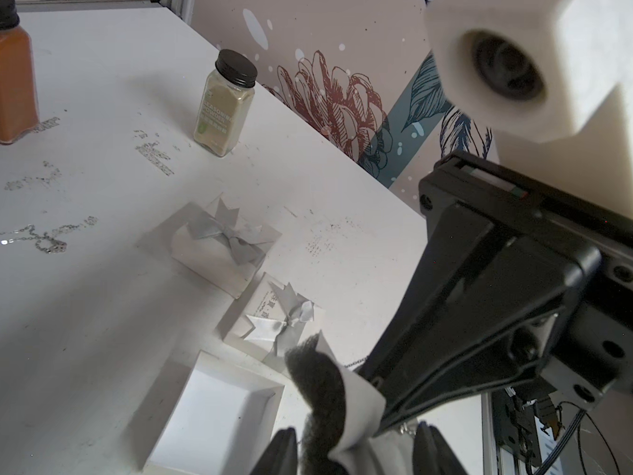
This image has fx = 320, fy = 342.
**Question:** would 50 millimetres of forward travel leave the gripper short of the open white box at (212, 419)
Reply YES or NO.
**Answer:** YES

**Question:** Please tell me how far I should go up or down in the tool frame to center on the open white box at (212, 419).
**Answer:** down by 124 millimetres

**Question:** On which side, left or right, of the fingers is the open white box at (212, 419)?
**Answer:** left

